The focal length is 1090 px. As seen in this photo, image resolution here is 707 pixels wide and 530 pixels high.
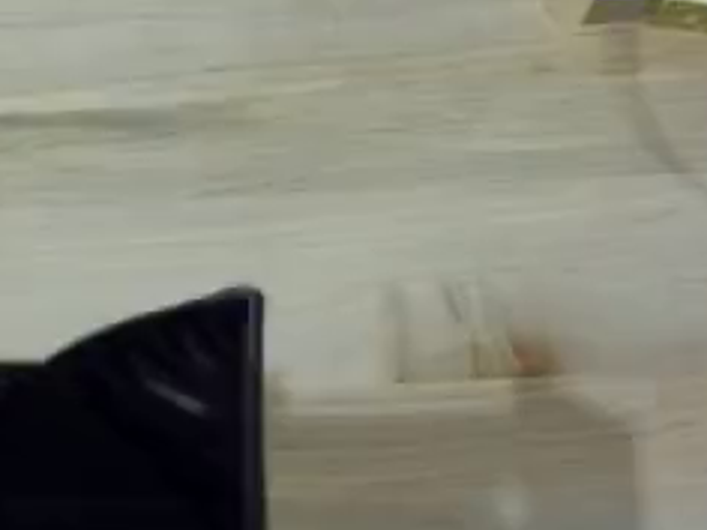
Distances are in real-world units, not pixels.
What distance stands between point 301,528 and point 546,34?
0.261 meters

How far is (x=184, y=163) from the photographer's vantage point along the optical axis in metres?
0.513

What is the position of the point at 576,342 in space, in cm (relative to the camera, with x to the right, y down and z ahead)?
(9.9, 3.5, 50.2)

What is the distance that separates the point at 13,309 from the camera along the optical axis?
49.4 cm

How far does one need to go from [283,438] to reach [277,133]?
144 mm

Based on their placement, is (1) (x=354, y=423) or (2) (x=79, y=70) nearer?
(1) (x=354, y=423)

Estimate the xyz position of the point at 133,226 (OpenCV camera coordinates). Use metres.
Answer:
(-0.104, -0.018, 0.505)

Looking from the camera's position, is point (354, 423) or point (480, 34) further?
point (480, 34)

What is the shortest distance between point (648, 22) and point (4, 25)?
1.029ft

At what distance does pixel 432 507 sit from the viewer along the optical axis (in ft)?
1.585

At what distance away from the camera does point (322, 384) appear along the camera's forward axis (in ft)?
1.617

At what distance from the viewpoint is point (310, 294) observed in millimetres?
502

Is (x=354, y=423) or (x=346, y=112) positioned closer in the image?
(x=354, y=423)

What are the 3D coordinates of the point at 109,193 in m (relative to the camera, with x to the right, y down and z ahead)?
(-0.116, -0.034, 0.508)

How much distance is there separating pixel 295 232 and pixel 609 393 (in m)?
0.159

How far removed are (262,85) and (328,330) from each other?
124mm

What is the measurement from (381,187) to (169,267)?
106 millimetres

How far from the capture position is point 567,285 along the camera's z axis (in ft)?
1.664

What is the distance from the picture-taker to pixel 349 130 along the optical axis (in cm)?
52.0

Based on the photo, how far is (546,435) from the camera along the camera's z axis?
49.2 centimetres

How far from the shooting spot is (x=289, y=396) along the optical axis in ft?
1.610
